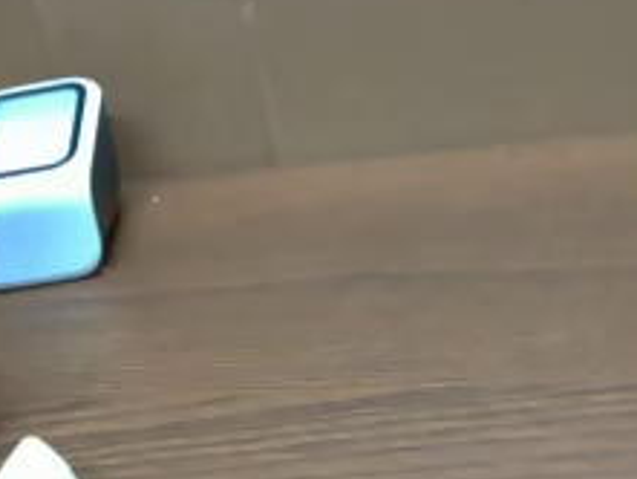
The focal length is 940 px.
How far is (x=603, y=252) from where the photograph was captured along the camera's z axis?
1.604 feet

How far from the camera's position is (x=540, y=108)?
24.36 inches

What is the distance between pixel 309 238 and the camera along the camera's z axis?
561 millimetres

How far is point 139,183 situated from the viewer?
67.9 centimetres

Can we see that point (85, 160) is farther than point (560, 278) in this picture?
Yes

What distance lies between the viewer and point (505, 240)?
518 mm

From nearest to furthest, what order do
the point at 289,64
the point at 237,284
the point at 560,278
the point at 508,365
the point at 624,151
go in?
the point at 508,365 < the point at 560,278 < the point at 237,284 < the point at 624,151 < the point at 289,64

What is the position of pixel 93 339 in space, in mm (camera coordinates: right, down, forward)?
(-120, 52, 497)

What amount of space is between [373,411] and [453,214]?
0.178 meters

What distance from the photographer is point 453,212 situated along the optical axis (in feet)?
1.824

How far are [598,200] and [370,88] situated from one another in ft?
0.571

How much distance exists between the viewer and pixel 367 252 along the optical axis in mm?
531

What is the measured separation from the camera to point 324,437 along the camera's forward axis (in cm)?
39.8

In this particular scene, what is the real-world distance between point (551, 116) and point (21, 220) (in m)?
0.344

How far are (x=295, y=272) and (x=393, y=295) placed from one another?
0.213 feet

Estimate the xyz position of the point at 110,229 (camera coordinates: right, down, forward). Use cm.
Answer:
(-13.7, -0.7, 61.4)

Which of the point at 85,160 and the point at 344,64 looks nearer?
the point at 85,160

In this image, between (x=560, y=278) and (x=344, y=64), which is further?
(x=344, y=64)

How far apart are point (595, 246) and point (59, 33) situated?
15.34 inches

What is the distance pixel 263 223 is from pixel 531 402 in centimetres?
24.1

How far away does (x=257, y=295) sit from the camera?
20.02 inches

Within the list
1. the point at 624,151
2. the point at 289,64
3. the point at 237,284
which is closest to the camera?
the point at 237,284

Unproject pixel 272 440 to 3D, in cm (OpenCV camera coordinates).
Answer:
(-2.0, 8.5, 40.2)
